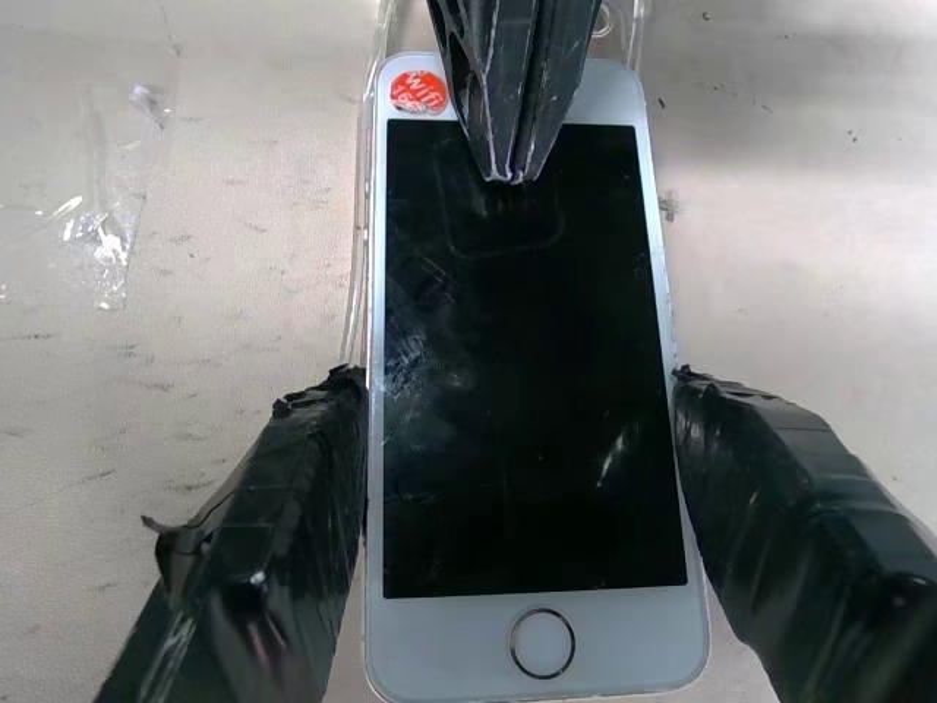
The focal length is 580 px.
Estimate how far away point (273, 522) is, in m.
0.06
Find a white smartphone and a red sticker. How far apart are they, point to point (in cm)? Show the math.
White smartphone: pixel (535, 571), depth ≈ 9.0 cm
Red sticker: pixel (417, 91), depth ≈ 11.3 cm
Gap across the image ≈ 8.7 cm
Depth gap = 11.3 - 9.0 = 2.3 cm
Distance = √(gap across the image² + depth gap²) = √(8.7² + 2.3²) = 9.0 cm
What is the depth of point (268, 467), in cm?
6.7
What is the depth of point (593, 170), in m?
0.11
